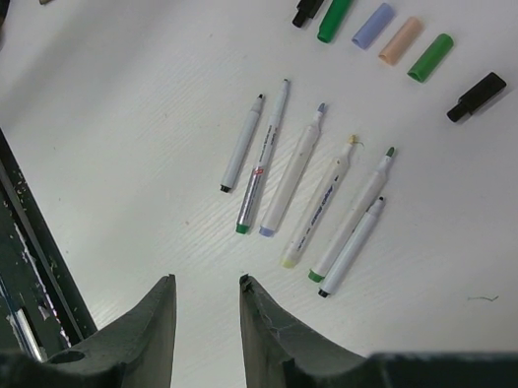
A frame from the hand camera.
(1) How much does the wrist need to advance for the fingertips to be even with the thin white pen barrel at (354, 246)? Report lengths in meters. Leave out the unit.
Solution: 0.092
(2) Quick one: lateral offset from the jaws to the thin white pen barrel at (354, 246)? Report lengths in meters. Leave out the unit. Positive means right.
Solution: 0.107
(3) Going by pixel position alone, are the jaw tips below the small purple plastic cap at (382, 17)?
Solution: yes
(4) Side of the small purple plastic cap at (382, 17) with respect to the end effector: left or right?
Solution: right
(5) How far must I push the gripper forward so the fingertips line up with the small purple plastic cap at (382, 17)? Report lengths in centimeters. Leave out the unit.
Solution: 21.6
